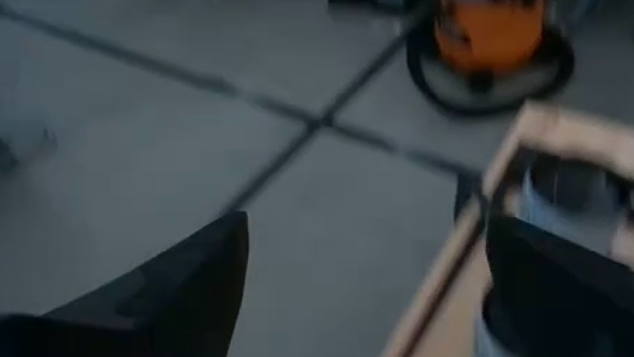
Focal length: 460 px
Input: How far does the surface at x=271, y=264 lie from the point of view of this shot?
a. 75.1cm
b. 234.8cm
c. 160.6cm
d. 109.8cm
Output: c.
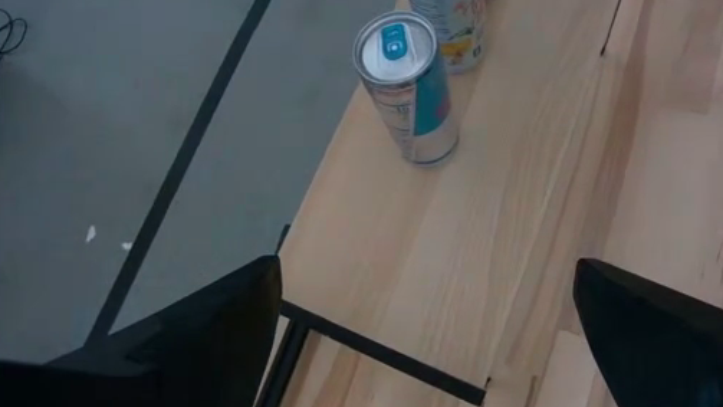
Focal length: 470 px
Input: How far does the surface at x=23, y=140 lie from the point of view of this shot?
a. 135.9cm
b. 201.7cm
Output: b.
